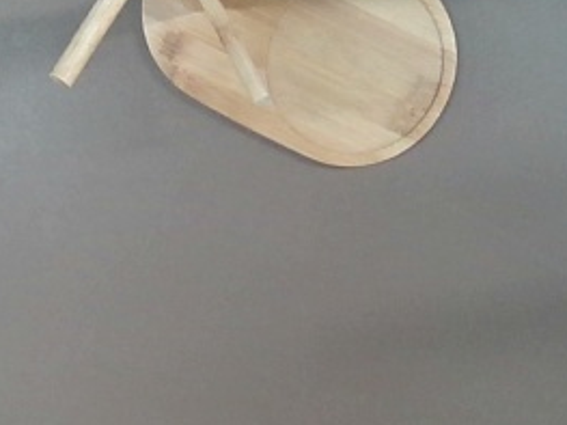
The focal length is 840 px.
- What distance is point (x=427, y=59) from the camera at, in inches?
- 23.5 inches
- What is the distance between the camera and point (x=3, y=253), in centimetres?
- 59.6 centimetres
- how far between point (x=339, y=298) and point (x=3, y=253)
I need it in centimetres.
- 24.8 centimetres
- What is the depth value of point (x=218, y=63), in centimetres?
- 58.5 centimetres
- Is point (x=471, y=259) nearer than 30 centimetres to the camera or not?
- No
